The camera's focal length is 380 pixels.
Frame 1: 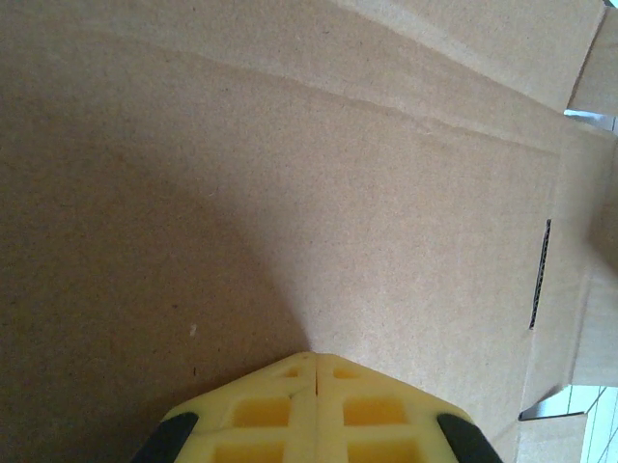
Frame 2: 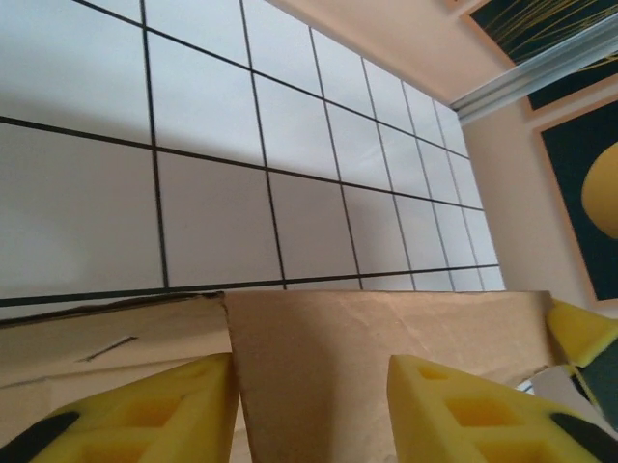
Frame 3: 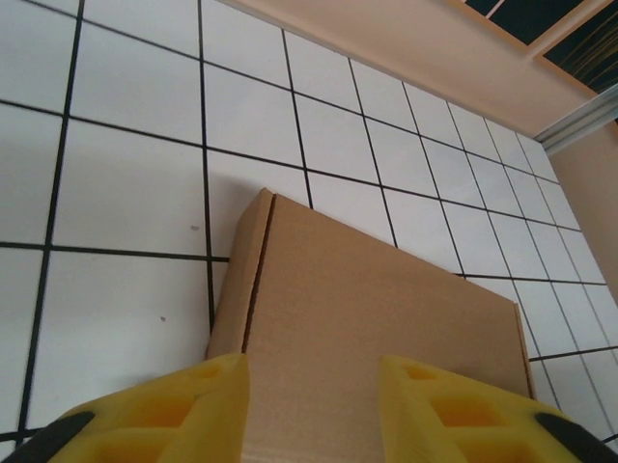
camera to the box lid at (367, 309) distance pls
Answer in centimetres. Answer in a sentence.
Relative to the camera, the box lid at (367, 309) sits at a depth of 27.2 centimeters.
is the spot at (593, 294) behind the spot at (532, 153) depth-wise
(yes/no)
No.
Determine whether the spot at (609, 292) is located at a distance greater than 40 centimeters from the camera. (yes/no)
Yes.
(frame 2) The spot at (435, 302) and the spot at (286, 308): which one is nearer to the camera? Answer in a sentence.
In the depth comparison of the spot at (435, 302) and the spot at (286, 308), the closer one is the spot at (286, 308).
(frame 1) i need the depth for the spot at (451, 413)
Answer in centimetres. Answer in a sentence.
From where the picture was taken, the spot at (451, 413) is about 6.5 centimeters away.
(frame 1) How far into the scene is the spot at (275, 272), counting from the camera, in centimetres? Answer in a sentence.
Judging by eye, the spot at (275, 272) is 8.6 centimeters from the camera.
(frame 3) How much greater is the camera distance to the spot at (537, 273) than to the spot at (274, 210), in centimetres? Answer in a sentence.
Along the optical axis, the spot at (537, 273) is offset behind the spot at (274, 210) by 27.0 centimeters.
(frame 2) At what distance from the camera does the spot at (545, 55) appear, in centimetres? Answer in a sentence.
The z-distance from the camera to the spot at (545, 55) is 65.4 centimeters.
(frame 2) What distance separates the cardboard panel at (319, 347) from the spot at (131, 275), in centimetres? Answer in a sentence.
The real-world distance between the cardboard panel at (319, 347) and the spot at (131, 275) is approximately 17.1 centimeters.
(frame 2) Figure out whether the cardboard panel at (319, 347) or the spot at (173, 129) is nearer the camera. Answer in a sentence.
The spot at (173, 129) and the cardboard panel at (319, 347) differ in depth, and the closer of them is the cardboard panel at (319, 347).
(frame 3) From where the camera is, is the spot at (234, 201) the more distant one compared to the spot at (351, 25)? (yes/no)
No.
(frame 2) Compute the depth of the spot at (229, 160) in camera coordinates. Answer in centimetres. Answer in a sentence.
The spot at (229, 160) is at a depth of 30.9 centimeters.
